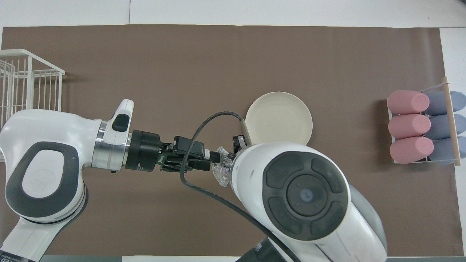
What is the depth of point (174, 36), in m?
0.890
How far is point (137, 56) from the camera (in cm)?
88.6
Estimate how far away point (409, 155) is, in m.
0.731
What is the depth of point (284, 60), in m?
0.886
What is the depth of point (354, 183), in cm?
83.9
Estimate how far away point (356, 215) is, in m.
0.223
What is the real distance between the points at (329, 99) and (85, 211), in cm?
90.5
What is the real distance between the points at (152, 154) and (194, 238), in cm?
48.0
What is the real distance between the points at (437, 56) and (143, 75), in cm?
104.5
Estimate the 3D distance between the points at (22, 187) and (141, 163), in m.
0.164
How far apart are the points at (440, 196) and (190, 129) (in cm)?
87.6
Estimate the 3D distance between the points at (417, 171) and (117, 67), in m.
1.091
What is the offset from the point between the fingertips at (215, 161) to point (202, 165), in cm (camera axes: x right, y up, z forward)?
-2.8, -0.8, 1.1
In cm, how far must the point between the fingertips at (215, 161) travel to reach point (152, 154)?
13.5
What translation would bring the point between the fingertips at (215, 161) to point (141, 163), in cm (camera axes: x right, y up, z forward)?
-12.8, 0.7, -8.0
